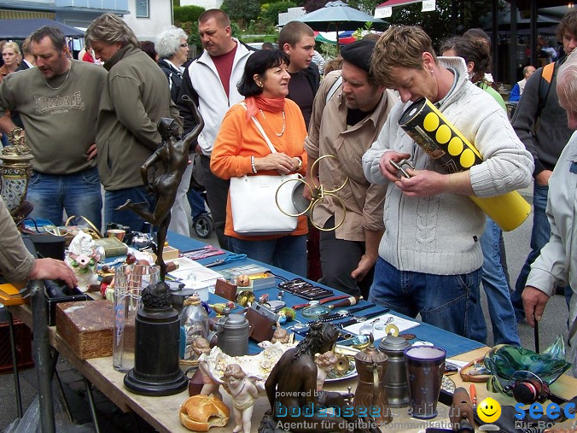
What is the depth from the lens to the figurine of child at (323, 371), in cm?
181.6
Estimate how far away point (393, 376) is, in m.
1.832
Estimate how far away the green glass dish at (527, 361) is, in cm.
189.3
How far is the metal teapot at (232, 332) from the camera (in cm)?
210.0
